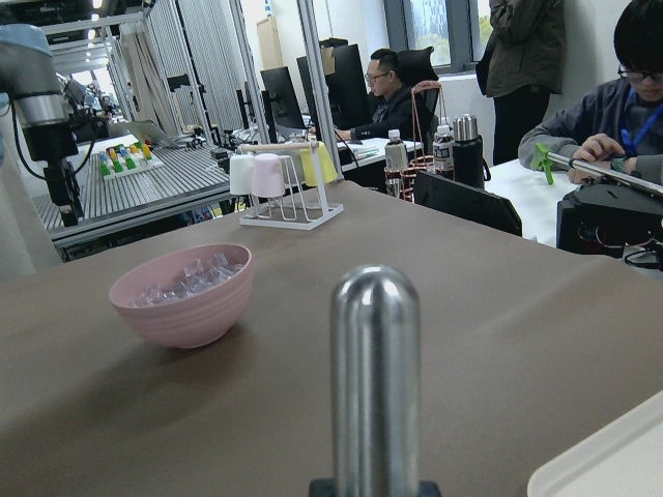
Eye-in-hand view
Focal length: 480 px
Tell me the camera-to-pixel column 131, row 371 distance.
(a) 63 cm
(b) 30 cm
a
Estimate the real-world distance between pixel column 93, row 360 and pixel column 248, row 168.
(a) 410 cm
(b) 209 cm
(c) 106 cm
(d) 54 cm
d
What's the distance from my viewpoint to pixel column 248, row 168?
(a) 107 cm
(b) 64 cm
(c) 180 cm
a
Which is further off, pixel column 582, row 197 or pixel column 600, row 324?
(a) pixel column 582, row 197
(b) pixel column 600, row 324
a
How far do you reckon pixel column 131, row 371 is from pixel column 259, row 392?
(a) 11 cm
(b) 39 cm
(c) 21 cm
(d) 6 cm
c
